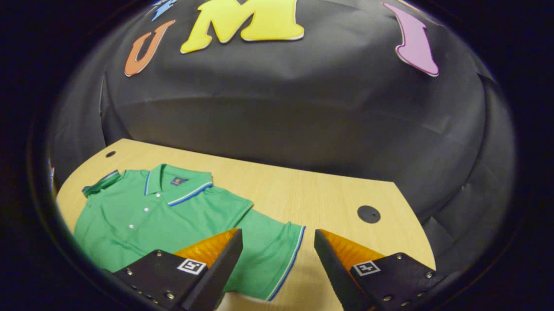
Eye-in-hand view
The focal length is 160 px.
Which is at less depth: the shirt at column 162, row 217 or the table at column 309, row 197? shirt
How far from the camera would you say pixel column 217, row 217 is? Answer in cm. 23.6
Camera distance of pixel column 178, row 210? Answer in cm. 22.8
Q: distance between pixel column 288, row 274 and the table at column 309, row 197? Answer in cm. 18.4
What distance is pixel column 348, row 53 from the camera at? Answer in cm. 24.4
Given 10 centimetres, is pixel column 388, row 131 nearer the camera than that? No.
